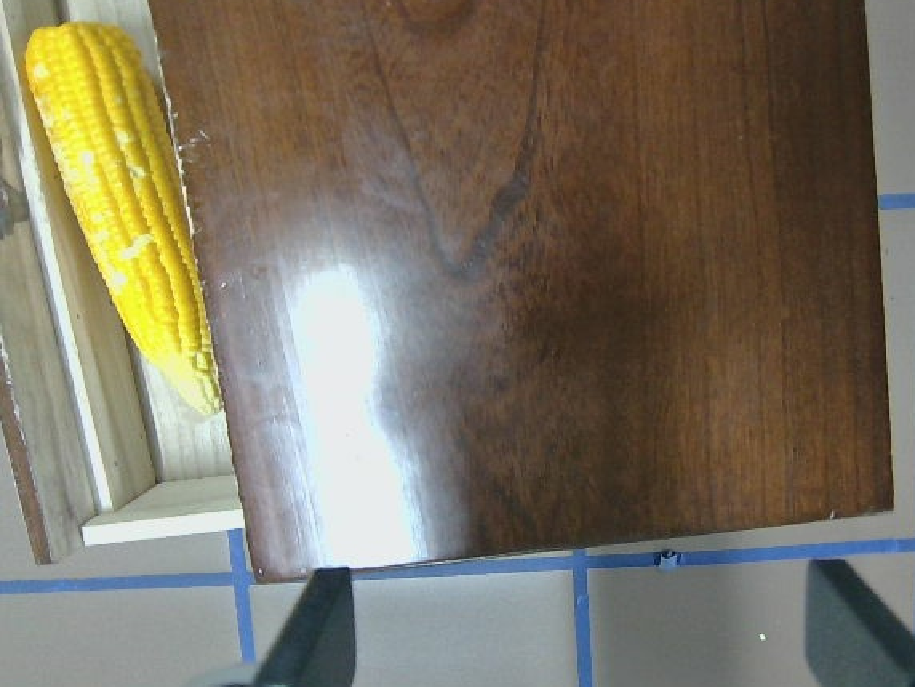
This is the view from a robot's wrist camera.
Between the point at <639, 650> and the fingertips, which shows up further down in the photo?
the point at <639, 650>
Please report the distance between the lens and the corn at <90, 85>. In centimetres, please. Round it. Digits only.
31
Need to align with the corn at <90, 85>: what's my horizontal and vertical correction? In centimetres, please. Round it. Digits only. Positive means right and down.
[-19, -14]
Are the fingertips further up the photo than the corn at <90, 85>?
no
